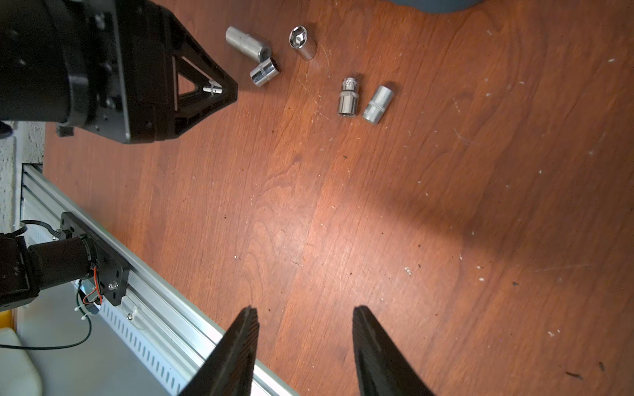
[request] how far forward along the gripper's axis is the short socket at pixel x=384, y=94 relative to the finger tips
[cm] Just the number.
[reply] 11.3
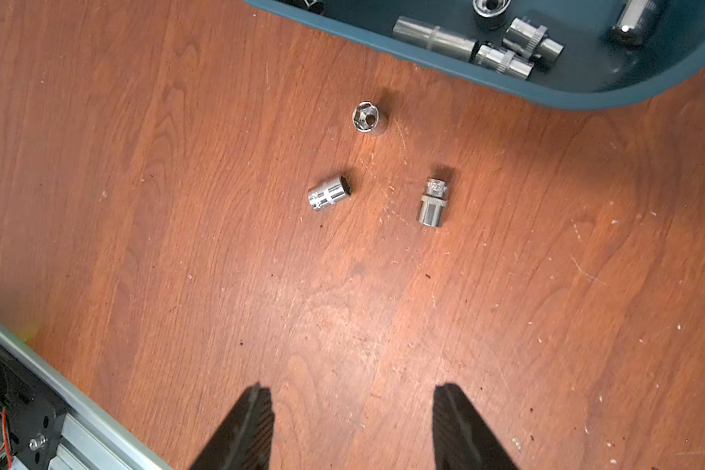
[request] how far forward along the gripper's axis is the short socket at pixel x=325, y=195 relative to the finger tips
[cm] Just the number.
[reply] 15.4
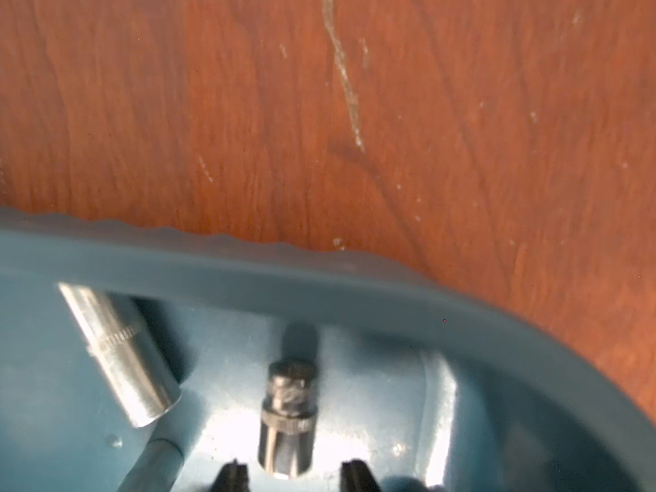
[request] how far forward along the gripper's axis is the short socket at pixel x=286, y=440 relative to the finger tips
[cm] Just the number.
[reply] 1.9
